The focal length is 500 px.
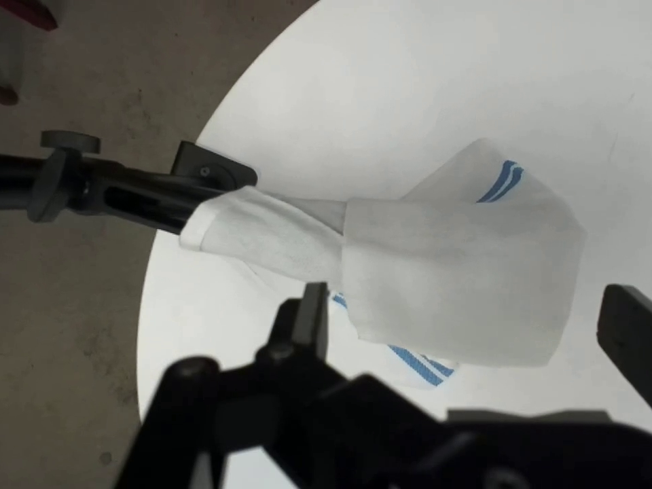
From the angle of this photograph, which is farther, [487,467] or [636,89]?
[636,89]

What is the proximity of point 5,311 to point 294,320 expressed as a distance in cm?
152.2

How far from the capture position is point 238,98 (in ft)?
1.656

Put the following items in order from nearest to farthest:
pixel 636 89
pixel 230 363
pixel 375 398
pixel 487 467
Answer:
pixel 487 467 < pixel 375 398 < pixel 636 89 < pixel 230 363

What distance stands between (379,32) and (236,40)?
2.546ft

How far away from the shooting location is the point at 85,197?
0.263m

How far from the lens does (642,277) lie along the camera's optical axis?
440 millimetres

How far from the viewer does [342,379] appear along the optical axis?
10.6 centimetres

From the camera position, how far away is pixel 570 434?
0.298 ft

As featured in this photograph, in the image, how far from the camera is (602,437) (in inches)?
3.53

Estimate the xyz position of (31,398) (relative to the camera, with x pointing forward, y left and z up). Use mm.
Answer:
(1413, 786, -414)

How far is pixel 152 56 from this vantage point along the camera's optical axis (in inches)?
47.22

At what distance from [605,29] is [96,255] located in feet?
4.099

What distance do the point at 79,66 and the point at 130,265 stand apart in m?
0.489

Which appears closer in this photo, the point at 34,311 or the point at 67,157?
the point at 67,157

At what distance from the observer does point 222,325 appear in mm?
532

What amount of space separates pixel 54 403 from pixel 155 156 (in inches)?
28.63

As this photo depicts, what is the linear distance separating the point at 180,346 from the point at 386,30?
38.2cm

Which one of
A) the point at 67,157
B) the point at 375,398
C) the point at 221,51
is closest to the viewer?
the point at 375,398

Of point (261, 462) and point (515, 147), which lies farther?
point (261, 462)

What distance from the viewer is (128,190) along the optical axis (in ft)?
0.862

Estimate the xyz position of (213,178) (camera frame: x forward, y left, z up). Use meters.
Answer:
(0.503, 0.110, 0.065)

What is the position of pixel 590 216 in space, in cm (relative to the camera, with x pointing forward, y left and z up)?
(44.5, -24.6, 2.6)
